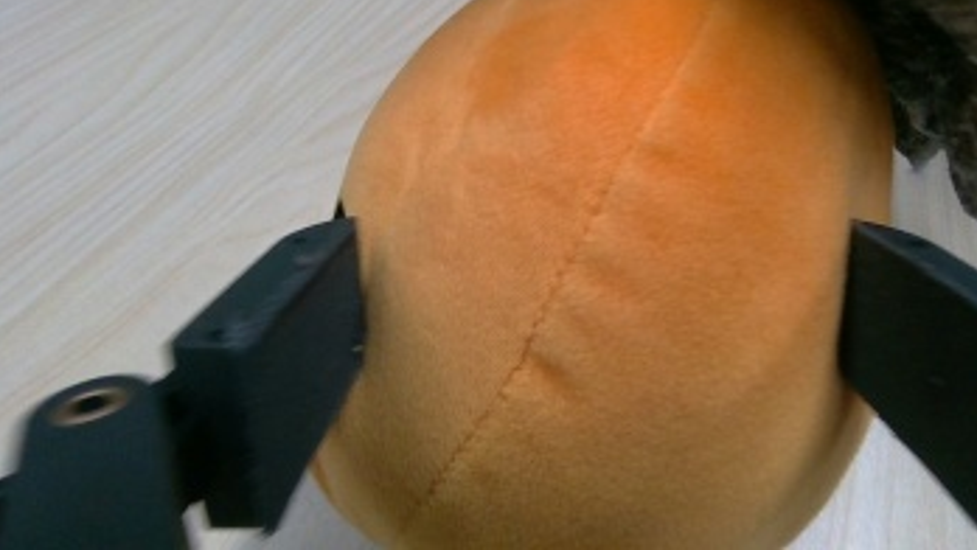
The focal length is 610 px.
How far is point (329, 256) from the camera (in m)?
0.076
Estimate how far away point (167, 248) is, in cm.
19.7
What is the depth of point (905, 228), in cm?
20.6
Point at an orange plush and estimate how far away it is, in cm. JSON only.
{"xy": [619, 166], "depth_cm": 7.2}
